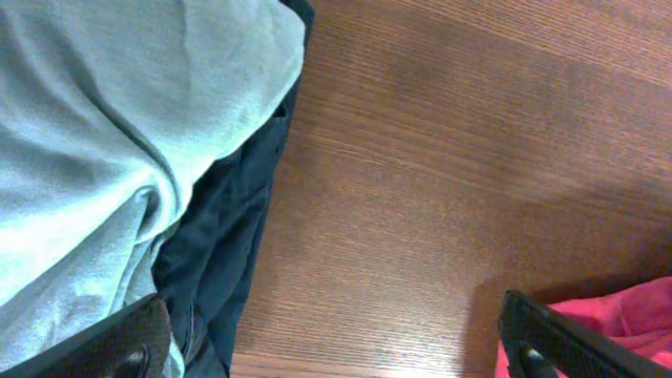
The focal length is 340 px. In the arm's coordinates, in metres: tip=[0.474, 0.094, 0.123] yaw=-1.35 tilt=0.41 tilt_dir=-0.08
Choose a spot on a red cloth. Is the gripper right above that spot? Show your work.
Red cloth: at (628, 315)
Spot straight below the gripper: (309, 228)
Offset right in the picture: about 0.233 m
Offset up in the picture: about -0.067 m
Picture right, in the arm's axes = (cos(yaw), sin(yaw)) = (cos(-1.35), sin(-1.35)) = (0.219, -0.976)
Picture up, in the arm's axes = (-sin(yaw), cos(yaw)) = (0.976, 0.219)
Move = offset right * picture right + offset up * picture up = 0.233 * (0.219, -0.976) + (-0.067) * (0.976, 0.219) = (-0.014, -0.242) m
Target = tip + move = (0.474, 0.094) + (-0.014, -0.242) = (0.460, -0.148) m
Distance to move = sqrt((-0.014)^2 + (-0.242)^2) = 0.242 m
Lined up (within 0.02 m)? 0.242 >= 0.02, so no
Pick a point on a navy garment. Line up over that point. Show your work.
Navy garment: at (206, 258)
Spot straight below the gripper: (309, 228)
Offset right in the picture: about -0.049 m
Offset up in the picture: about -0.001 m
Picture right, in the arm's axes = (cos(yaw), sin(yaw)) = (cos(-1.35), sin(-1.35)) = (0.219, -0.976)
Picture up, in the arm's axes = (-sin(yaw), cos(yaw)) = (0.976, 0.219)
Move = offset right * picture right + offset up * picture up = -0.049 * (0.219, -0.976) + (-0.001) * (0.976, 0.219) = (-0.012, 0.048) m
Target = tip + move = (0.474, 0.094) + (-0.012, 0.048) = (0.462, 0.142) m
Distance to move = sqrt((-0.012)^2 + 0.048^2) = 0.049 m
Already lined up (within 0.02 m)? 0.049 >= 0.02, so no
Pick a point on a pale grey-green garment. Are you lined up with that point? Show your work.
Pale grey-green garment: at (145, 82)
Spot straight below the gripper: (309, 228)
Offset right in the picture: about -0.062 m
Offset up in the picture: about 0.069 m
Picture right, in the arm's axes = (cos(yaw), sin(yaw)) = (cos(-1.35), sin(-1.35)) = (0.219, -0.976)
Picture up, in the arm's axes = (-sin(yaw), cos(yaw)) = (0.976, 0.219)
Move = offset right * picture right + offset up * picture up = -0.062 * (0.219, -0.976) + 0.069 * (0.976, 0.219) = (0.054, 0.076) m
Target = tip + move = (0.474, 0.094) + (0.054, 0.076) = (0.528, 0.170) m
Distance to move = sqrt(0.054^2 + 0.076^2) = 0.093 m
Lined up (within 0.02 m)? 0.093 >= 0.02, so no
